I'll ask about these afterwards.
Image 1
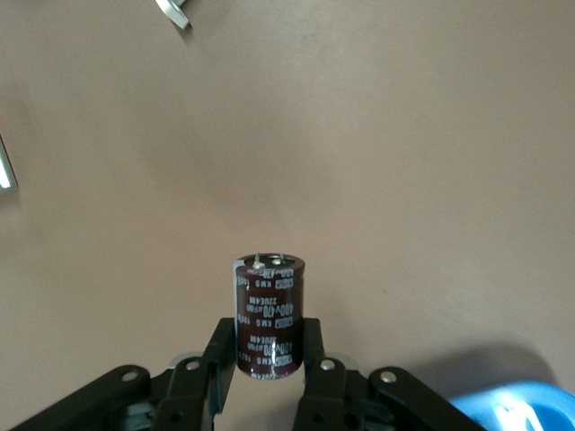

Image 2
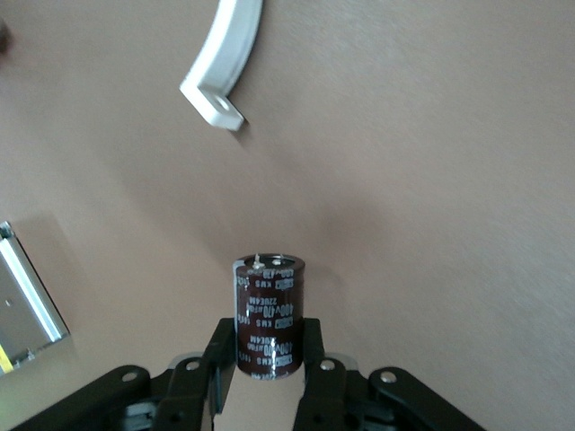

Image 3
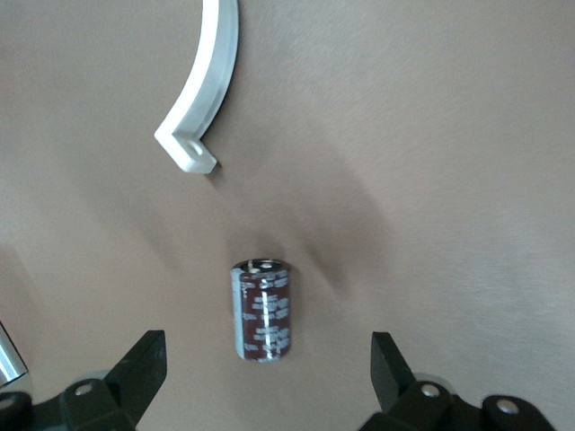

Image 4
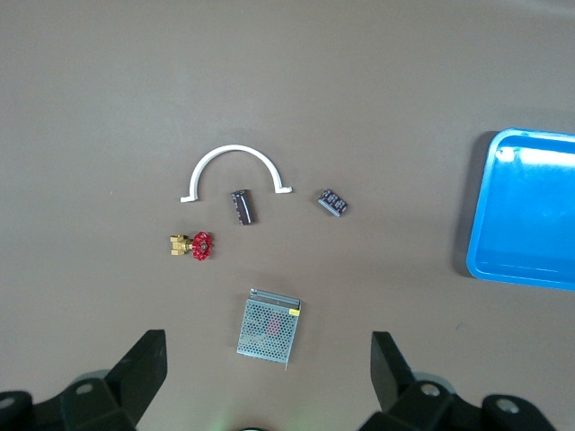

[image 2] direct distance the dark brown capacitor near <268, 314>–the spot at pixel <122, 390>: 54mm
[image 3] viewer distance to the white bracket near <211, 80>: 163mm
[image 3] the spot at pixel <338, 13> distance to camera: 162mm
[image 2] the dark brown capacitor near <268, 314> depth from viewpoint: 135mm
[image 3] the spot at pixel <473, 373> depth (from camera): 180mm
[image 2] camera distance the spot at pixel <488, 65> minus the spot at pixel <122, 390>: 44mm
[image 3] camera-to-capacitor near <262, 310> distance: 170mm
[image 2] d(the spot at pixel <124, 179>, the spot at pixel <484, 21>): 207mm
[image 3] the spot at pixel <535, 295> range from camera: 166mm
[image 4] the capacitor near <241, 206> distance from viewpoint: 621mm
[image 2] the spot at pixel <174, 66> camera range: 190mm
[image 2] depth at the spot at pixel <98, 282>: 242mm
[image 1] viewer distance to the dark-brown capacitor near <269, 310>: 134mm
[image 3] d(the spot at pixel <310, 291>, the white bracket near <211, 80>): 118mm
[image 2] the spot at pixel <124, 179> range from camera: 217mm
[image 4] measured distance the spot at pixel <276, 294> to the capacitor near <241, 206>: 184mm
